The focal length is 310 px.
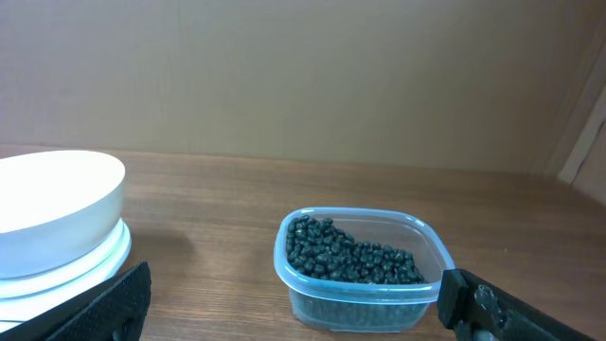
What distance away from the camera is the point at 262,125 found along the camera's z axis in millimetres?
611

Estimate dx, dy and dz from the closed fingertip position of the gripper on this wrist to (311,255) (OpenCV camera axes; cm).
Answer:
(1.1, 4.2, 18.1)

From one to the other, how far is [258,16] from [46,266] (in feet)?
1.51

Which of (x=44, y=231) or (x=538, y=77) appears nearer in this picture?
(x=44, y=231)

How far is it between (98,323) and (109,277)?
11.57 inches

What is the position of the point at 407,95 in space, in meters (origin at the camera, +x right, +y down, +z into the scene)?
(0.205, -0.142, 0.581)

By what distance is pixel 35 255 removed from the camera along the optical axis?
0.838 feet

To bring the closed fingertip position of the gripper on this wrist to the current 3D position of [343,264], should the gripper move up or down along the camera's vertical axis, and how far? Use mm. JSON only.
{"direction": "down", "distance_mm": 53}

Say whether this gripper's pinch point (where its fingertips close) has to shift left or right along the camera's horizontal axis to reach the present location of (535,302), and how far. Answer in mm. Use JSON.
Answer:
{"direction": "right", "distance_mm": 257}

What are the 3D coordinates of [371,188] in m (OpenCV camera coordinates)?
(0.127, 0.033, 0.541)

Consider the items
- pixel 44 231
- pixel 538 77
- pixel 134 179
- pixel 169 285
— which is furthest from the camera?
pixel 538 77

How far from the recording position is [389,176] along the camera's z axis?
59.3 cm

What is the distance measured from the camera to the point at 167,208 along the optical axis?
451 millimetres

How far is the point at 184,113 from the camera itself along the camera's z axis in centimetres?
60.2

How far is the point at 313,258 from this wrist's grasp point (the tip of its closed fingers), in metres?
0.18

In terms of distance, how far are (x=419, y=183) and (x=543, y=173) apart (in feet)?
0.99

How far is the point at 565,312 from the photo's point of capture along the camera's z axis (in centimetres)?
32.2

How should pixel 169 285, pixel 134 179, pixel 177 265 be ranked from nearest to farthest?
1. pixel 169 285
2. pixel 177 265
3. pixel 134 179

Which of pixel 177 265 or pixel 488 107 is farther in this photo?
pixel 488 107

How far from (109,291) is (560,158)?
2.652 feet

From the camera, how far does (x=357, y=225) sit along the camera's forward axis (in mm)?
341

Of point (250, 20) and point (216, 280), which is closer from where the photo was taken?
point (216, 280)

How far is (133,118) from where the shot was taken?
0.61 meters

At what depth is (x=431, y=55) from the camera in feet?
1.80

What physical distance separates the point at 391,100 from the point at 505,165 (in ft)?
0.95

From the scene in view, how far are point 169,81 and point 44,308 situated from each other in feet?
1.39

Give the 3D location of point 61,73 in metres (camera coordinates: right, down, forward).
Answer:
(-0.448, -0.182, 0.571)
